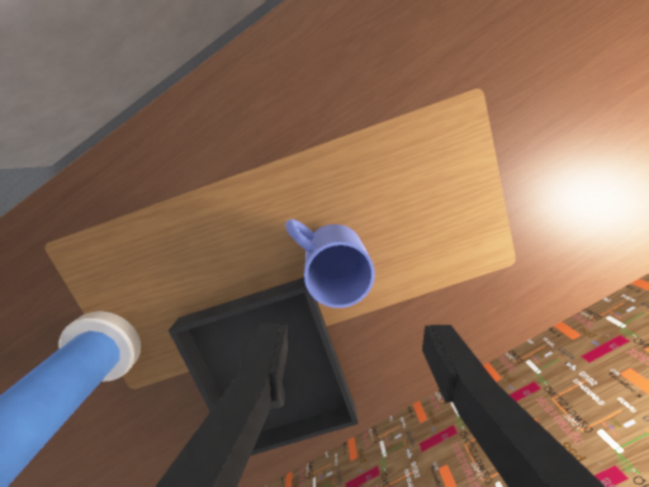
(1) How far would the fingers have to move in a straight line to touch the tray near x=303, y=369?
A. 7 inches
B. 14 inches
Solution: B.
(2) How far would the fingers have to move in a straight line to touch the mug?
A. 12 inches
B. 19 inches
Solution: A.
(3) How far would the fingers have to move in a straight line to touch pixel x=237, y=203?
A. 23 inches
B. 12 inches
Solution: B.
(4) How far would the fingers have to move in a straight line to touch pixel x=446, y=297?
A. 14 inches
B. 7 inches
C. 4 inches
D. 27 inches
Solution: A.
(5) How far would the fingers have to move in a straight line to touch pixel x=331, y=384?
A. 55 inches
B. 15 inches
C. 104 inches
D. 29 inches
Solution: B.
